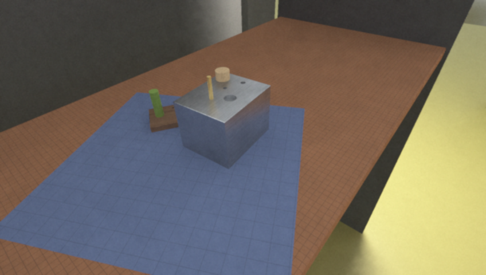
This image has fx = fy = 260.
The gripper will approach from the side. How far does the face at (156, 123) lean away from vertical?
Around 89 degrees
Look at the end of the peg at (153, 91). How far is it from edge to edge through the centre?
Around 0.015 m
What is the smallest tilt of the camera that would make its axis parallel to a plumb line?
Around 51 degrees
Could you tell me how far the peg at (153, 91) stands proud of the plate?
Around 0.047 m
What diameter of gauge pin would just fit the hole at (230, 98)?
Around 0.018 m
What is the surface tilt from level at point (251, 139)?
Around 90 degrees
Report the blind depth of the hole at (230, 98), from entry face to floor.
Around 0.004 m
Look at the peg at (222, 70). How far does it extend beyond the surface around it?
Around 0.014 m
